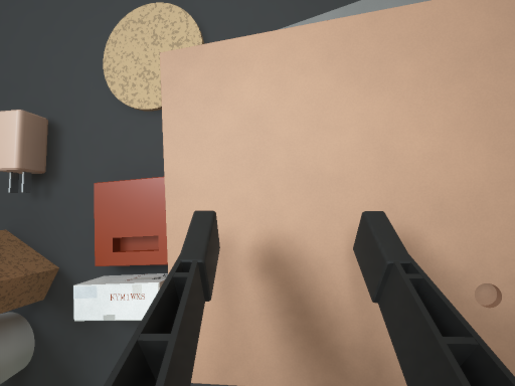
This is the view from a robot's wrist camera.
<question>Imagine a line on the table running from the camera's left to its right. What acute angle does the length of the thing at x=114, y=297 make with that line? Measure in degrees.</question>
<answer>~5 degrees</answer>
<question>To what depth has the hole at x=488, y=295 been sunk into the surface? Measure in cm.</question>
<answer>~0.3 cm</answer>
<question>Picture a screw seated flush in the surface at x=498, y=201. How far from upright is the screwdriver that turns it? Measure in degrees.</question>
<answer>~0 degrees</answer>
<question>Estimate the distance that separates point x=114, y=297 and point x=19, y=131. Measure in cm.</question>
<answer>~15.0 cm</answer>
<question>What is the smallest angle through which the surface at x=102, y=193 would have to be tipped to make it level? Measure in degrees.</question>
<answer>~0 degrees</answer>
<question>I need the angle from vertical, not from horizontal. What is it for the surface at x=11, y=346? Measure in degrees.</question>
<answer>~7 degrees</answer>
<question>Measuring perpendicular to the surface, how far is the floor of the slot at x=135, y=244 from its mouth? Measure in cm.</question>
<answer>~0.8 cm</answer>
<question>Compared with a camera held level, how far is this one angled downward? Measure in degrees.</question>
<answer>~78 degrees</answer>
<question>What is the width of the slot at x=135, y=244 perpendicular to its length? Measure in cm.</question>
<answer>~1.0 cm</answer>
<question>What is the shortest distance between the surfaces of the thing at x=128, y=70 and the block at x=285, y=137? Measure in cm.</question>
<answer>~1.2 cm</answer>
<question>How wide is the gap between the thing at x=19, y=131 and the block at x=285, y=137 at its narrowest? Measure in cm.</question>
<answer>~13.9 cm</answer>
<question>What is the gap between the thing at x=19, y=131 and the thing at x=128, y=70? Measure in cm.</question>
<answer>~6.3 cm</answer>
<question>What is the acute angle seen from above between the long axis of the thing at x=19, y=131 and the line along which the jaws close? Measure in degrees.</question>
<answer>~90 degrees</answer>
